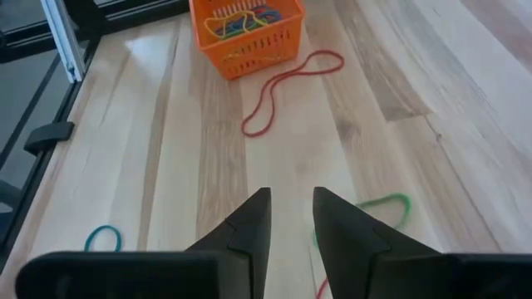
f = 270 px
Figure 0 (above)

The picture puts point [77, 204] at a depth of 26.5 cm.
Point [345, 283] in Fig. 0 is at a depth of 7.4 cm.
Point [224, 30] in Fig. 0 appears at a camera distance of 34.6 cm.
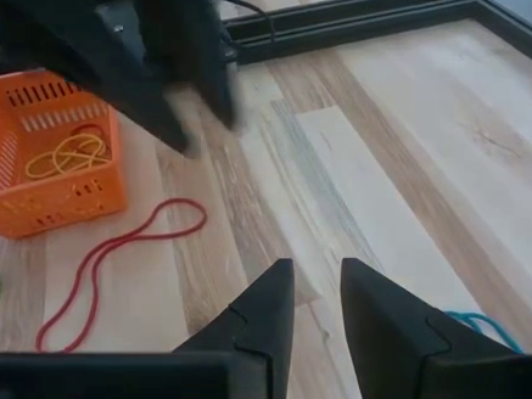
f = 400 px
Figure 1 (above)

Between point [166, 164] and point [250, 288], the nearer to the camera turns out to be point [250, 288].
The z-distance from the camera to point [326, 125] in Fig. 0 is 25.3 cm.
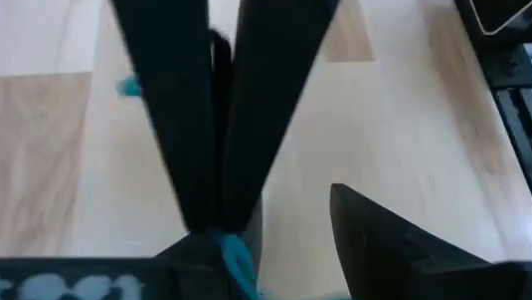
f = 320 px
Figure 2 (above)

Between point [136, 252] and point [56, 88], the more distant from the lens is point [56, 88].
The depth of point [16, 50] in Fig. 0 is 45.1 cm.
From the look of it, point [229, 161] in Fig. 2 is 5.3 cm from the camera.
